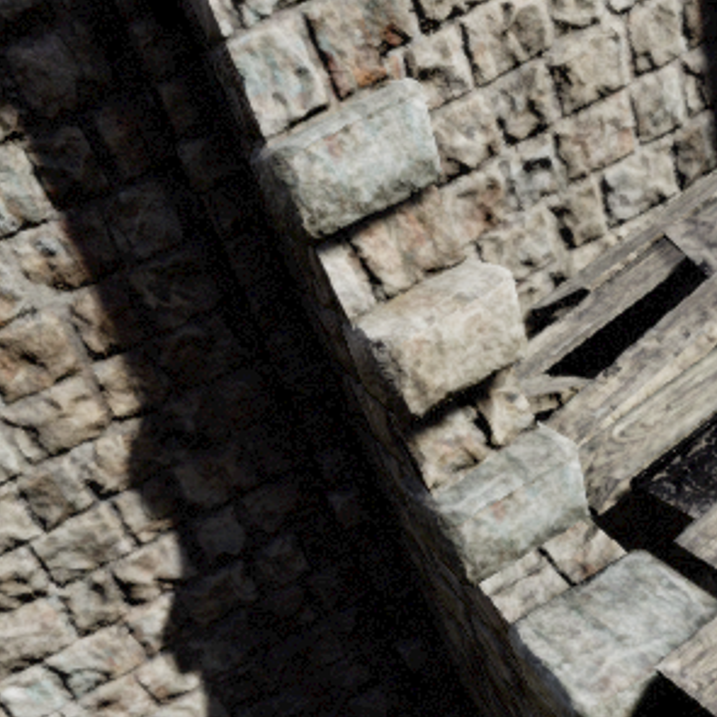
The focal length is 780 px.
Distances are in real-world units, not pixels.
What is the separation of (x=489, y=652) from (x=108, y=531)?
2.96 meters

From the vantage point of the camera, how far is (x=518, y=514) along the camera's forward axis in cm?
410

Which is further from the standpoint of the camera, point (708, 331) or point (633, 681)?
point (708, 331)

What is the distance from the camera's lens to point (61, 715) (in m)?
5.86

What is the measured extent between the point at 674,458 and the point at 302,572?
129 inches

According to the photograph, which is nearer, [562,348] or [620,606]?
[620,606]

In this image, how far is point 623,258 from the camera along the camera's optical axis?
636 centimetres

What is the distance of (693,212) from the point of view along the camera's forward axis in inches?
255

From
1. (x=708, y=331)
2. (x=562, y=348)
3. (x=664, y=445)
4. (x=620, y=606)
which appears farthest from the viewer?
(x=562, y=348)

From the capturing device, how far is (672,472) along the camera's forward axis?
419cm

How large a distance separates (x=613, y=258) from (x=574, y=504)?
2.84m

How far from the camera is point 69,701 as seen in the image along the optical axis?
586 cm

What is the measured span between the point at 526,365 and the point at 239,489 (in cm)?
237

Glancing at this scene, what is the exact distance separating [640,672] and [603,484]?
129 centimetres

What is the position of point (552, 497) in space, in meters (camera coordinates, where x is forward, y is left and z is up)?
(4.16, -1.05, -0.77)

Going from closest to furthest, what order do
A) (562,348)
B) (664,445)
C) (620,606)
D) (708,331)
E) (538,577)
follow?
1. (620,606)
2. (538,577)
3. (664,445)
4. (708,331)
5. (562,348)

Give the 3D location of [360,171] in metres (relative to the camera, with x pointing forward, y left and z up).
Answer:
(4.15, -0.01, 0.89)

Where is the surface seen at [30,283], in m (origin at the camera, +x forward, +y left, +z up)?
(5.20, 2.15, 0.45)

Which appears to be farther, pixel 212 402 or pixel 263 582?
pixel 263 582

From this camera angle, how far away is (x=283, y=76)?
14.1ft

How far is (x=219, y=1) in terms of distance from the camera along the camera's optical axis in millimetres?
4139

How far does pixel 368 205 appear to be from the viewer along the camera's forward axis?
4.20 metres

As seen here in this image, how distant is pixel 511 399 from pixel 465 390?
46 centimetres
